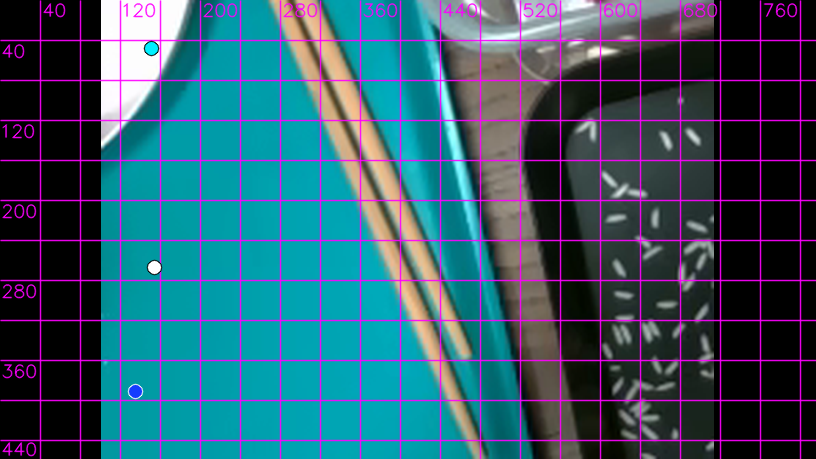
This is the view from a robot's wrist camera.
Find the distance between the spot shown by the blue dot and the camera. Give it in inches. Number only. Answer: 13.3
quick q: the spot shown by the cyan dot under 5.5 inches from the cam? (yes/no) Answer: No.
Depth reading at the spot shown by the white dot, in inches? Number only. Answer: 13.1
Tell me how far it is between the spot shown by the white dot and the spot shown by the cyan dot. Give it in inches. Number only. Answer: 3.1
